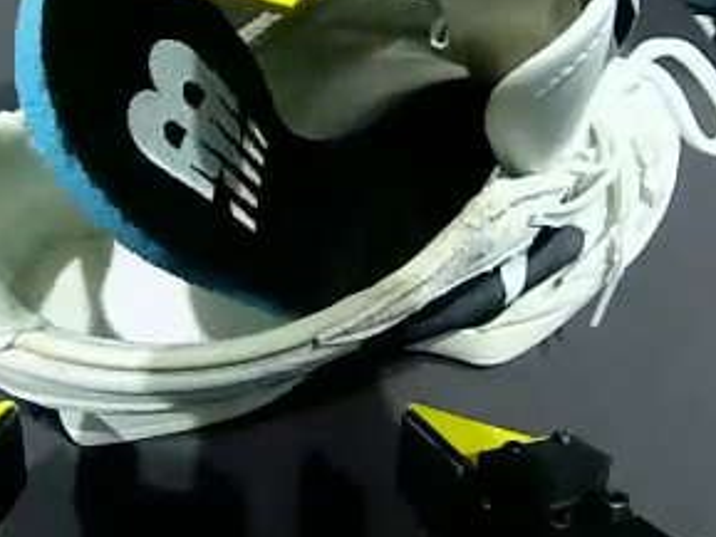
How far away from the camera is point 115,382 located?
0.097m

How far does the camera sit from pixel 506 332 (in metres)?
0.183

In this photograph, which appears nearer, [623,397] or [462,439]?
[462,439]

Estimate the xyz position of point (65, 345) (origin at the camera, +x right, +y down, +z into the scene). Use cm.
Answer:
(-5.6, 1.6, 9.1)

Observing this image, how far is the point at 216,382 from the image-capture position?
103mm

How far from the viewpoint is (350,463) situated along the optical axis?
0.180 metres

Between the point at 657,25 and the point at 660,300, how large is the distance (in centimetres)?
22.4

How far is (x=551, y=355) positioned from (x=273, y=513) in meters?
0.126

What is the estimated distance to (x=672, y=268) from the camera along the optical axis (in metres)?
0.241

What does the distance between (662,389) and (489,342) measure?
0.110 m

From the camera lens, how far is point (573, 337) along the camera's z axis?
215 millimetres

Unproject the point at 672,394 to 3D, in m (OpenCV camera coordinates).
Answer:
(0.156, 0.062, 0.217)

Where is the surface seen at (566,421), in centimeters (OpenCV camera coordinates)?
(8.9, 6.4, 20.2)

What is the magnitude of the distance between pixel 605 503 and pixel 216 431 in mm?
137

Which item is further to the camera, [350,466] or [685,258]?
[685,258]

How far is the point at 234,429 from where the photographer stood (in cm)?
17.6

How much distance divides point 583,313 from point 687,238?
9.5 cm

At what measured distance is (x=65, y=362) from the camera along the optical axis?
91 mm

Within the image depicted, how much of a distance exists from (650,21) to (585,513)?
0.379 m

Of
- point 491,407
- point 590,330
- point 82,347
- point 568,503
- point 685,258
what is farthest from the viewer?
point 685,258

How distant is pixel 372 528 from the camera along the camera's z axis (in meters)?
0.174

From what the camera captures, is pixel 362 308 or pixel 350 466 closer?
pixel 362 308

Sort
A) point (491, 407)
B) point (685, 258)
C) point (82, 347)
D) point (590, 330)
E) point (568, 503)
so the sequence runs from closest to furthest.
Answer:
1. point (568, 503)
2. point (82, 347)
3. point (491, 407)
4. point (590, 330)
5. point (685, 258)
